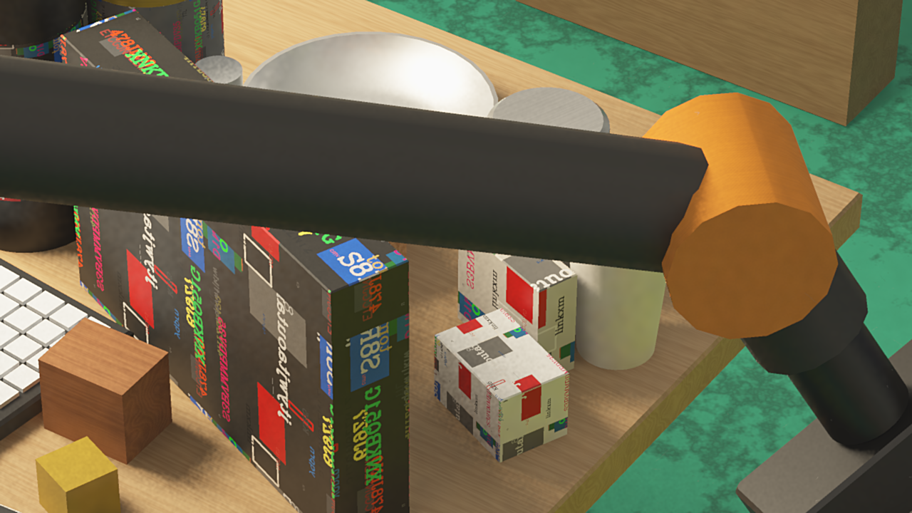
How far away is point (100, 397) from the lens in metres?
1.889

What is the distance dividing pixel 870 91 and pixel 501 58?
1.290m

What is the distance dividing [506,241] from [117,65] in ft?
1.945

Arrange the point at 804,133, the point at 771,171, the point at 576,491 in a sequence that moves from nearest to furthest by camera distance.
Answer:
the point at 771,171 → the point at 576,491 → the point at 804,133

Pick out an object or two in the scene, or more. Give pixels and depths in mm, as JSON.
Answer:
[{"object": "block", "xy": [105, 390], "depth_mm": 1883}]

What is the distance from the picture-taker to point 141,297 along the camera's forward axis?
6.435 feet

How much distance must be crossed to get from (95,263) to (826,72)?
1.540 m

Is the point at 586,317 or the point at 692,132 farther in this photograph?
the point at 586,317

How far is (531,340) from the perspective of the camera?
6.318 ft

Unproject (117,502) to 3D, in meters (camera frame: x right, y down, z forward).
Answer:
(-0.189, 0.138, 1.872)

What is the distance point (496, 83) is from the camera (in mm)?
2209

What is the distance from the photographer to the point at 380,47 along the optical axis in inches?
86.55

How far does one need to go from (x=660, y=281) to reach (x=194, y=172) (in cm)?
68.3

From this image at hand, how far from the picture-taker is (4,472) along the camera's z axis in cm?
190.4

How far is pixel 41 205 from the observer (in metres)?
2.043

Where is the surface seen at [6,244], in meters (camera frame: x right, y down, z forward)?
(-0.276, -0.007, 2.060)

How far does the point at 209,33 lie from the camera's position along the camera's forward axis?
2.035 metres

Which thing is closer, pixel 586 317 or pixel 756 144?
pixel 756 144
